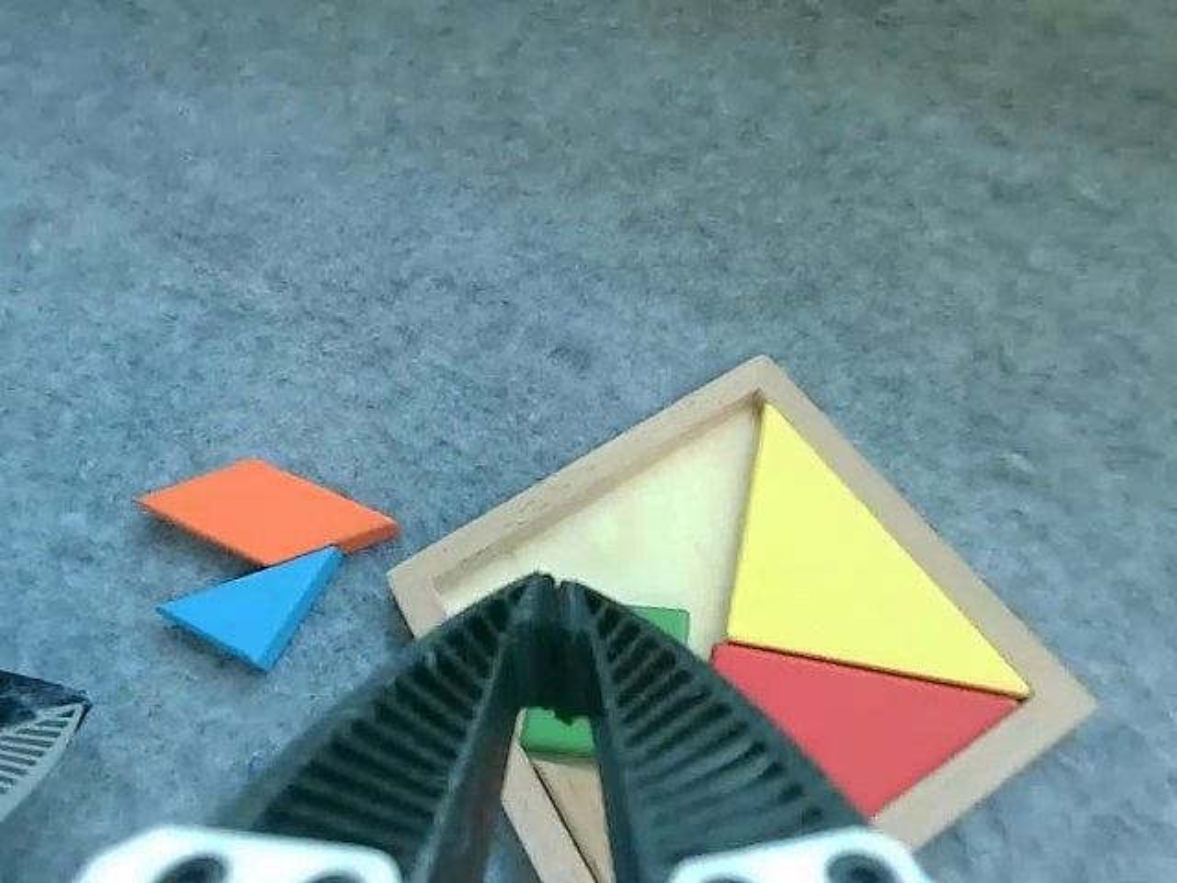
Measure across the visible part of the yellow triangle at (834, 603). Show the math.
Physical size ~ 4.0 cm
Edges: (785, 649), (899, 544)
Size in pixels = sqrt((899 - 785)**2 + (649 - 544)**2) = 155 px
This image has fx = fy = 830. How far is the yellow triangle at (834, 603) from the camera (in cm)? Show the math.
Depth = focal length * physical size / size in pixels = 830 * 4.0 / 155 = 21.4 cm
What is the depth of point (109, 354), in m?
0.273
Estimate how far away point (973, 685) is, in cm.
18.8
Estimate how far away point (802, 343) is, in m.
0.251
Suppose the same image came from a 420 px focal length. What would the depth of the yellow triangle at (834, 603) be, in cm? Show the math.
Depth = focal length * physical size / size in pixels = 420 * 4.0 / 155 = 10.8 cm
